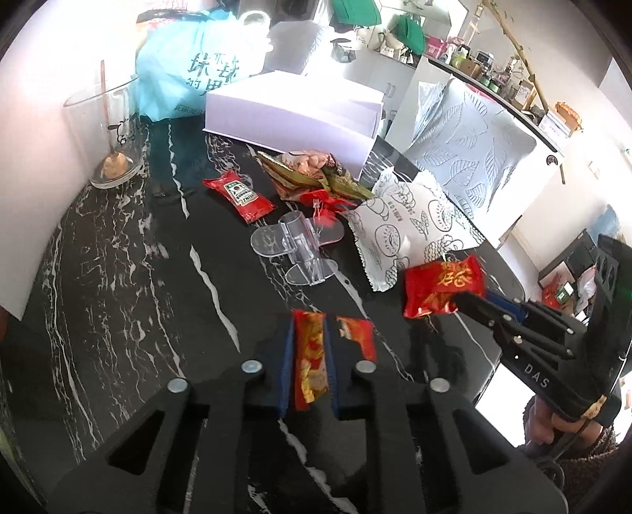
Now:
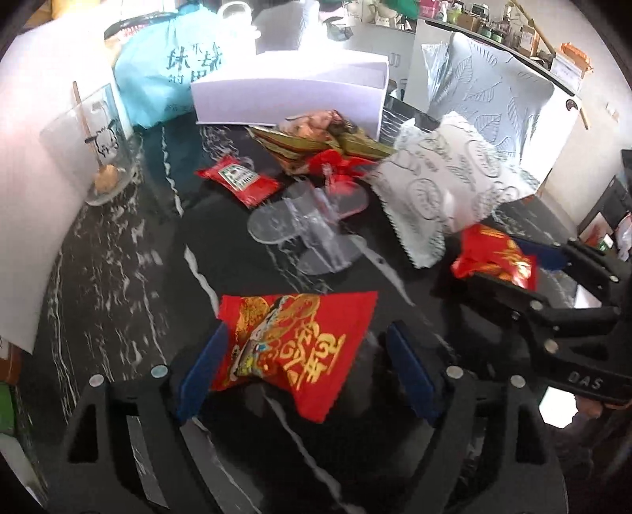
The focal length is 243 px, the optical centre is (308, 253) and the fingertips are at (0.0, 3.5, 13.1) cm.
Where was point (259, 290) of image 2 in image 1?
[253, 291]
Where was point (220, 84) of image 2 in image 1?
[235, 101]
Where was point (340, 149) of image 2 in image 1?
[328, 187]
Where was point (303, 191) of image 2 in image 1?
[294, 218]
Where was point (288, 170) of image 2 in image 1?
[282, 196]
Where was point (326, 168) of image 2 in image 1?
[316, 203]
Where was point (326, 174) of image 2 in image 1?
[315, 207]
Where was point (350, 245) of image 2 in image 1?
[326, 267]
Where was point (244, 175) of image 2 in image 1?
[245, 193]
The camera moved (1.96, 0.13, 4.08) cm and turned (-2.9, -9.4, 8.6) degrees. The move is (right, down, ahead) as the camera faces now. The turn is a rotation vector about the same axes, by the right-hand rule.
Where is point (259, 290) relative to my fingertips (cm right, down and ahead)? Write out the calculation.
Match in image 1: (253, 291)
Lens distortion: small
With the camera's turn undone = (253, 291) rotated by (2.9, 9.4, -8.6) degrees = (299, 282)
Shift in x = 299 - 259 = 40 px
Pixels from centre = 299 - 308 = -9 px
Depth = (focal length · move right - pixels from centre · move ahead) / shift = (243 · 1.96 - (-9) · 4.08) / 40 = (476.28 - (-36.72)) / 40 = 513 / 40 = 12.8 cm
Right of the camera = (x - centre x) · depth / focal length = (259 - 308) · 12.8 / 243 = -2.6 cm
Down from the camera = (y - centre y) · depth / focal length = (290 - 253) · 12.8 / 243 = 1.9 cm
Offset = (right, down, depth) - fingertips = (-2.6, 1.9, 12.8) - (0.0, 3.5, 13.1) = (-2.6, -1.6, -0.3) cm
If I closed now, would that point be between the fingertips? maybe
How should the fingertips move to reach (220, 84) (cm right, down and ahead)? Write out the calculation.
Match in image 1: (235, 101)
Lens distortion: noticeable, but triangulation still works here
With the camera's turn undone = (235, 101) rotated by (2.9, 9.4, -8.6) degrees = (253, 100)
Shift in x = 253 - 220 = 33 px
Pixels from centre = 253 - 308 = -55 px
Depth = (focal length · move right - pixels from centre · move ahead) / shift = (243 · 1.96 - (-55) · 4.08) / 33 = (476.28 - (-224.4)) / 33 = 700.68 / 33 = 21.2 cm
Right of the camera ≈ -9.9 cm
Down from the camera ≈ -19.1 cm
Offset = (right, down, depth) - fingertips = (-9.9, -19.1, 21.2) - (0.0, 3.5, 13.1) = (-9.9, -22.6, 8.1) cm
If I closed now, would that point be between the fingertips? no
